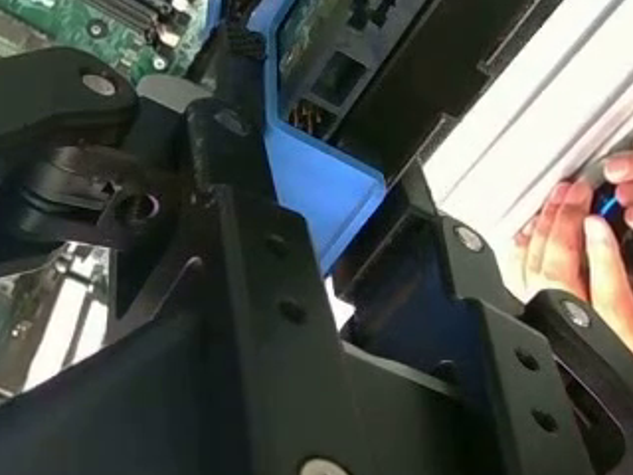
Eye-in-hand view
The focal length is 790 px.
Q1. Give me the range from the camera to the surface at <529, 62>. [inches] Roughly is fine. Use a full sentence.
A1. From the viewpoint of this photo, the surface at <529, 62> is 18 inches away.

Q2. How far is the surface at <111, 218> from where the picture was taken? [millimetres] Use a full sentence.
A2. Looking through the camera, the surface at <111, 218> is about 107 millimetres away.

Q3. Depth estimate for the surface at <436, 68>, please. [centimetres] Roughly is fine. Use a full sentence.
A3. Along the camera's viewing axis, the surface at <436, 68> is 12 centimetres out.

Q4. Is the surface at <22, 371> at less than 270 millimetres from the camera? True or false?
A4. false

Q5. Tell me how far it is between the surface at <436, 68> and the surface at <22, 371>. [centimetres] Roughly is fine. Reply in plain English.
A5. Straight-line distance, the surface at <436, 68> to the surface at <22, 371>: 38 centimetres.

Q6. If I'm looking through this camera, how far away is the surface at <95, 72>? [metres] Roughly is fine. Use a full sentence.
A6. The distance between the lens and the surface at <95, 72> is 0.11 metres.

